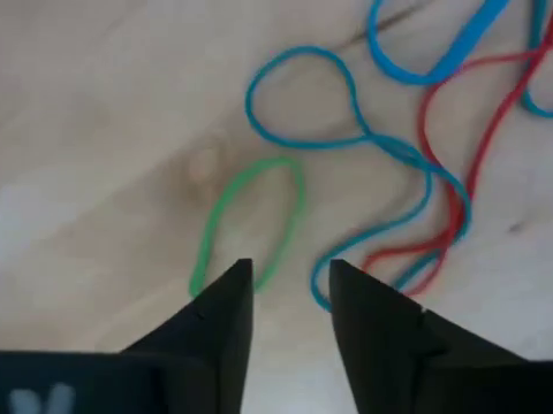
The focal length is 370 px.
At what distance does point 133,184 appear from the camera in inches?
5.81

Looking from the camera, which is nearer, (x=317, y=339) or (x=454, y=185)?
(x=454, y=185)

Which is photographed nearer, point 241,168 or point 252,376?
point 241,168

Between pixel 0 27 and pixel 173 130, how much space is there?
0.073m

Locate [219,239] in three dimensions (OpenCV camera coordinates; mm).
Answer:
(-24, 14, 154)

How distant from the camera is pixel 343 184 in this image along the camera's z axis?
143 millimetres

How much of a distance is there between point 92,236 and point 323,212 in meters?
0.100

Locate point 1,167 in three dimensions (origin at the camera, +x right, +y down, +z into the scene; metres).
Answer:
(-0.117, -0.017, 0.148)

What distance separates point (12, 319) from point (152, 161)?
119mm

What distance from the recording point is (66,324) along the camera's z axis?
176 mm

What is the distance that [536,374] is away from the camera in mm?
38

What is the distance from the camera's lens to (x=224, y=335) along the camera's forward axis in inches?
2.46

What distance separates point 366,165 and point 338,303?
0.202ft

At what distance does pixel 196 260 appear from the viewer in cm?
15.8

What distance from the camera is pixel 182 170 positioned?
0.473ft

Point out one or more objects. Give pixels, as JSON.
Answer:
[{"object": "blue band", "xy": [317, 98]}, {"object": "red band", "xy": [449, 150]}]

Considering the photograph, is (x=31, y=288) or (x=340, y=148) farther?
(x=31, y=288)

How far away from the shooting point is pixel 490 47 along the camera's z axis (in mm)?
124
